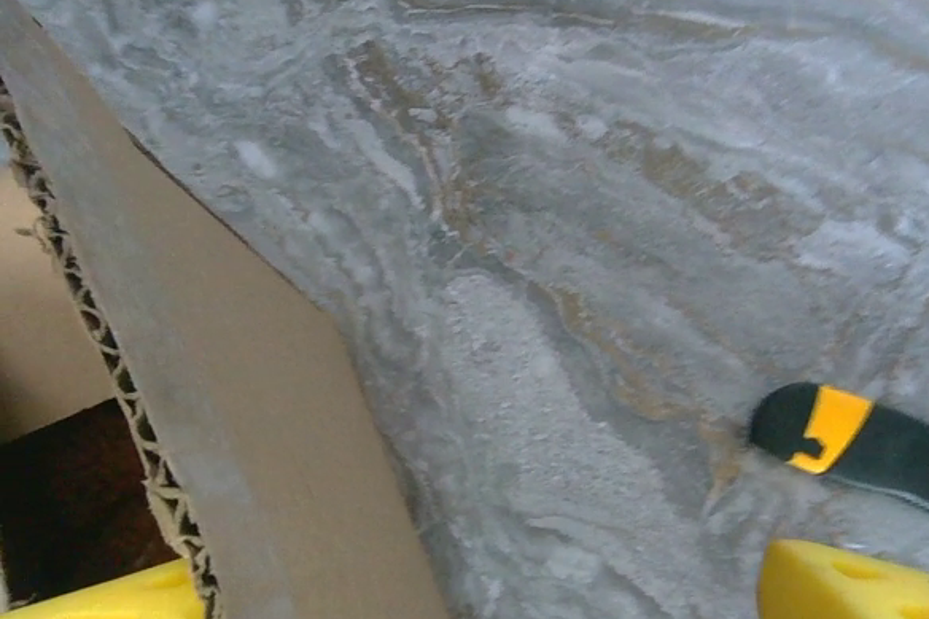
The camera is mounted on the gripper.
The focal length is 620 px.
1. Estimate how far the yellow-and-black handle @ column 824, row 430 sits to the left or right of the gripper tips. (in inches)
right: 5.4 inches
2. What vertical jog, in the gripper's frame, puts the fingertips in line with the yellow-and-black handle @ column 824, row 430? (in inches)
down: 3.1 inches
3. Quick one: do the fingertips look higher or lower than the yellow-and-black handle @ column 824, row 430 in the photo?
lower
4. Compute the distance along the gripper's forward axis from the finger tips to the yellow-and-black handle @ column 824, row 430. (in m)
0.156 meters
